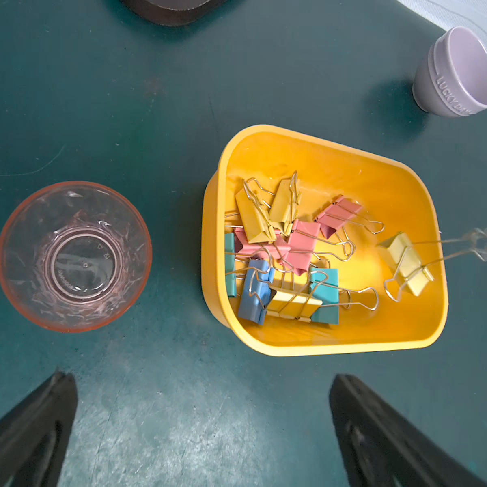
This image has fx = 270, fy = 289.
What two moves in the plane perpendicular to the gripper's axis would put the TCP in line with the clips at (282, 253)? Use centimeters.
The in-plane displacement from the gripper axis to the clips at (282, 253) amounts to 7.5 cm to the right and 4.4 cm down.

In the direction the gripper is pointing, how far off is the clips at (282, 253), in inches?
6.4 in forward.

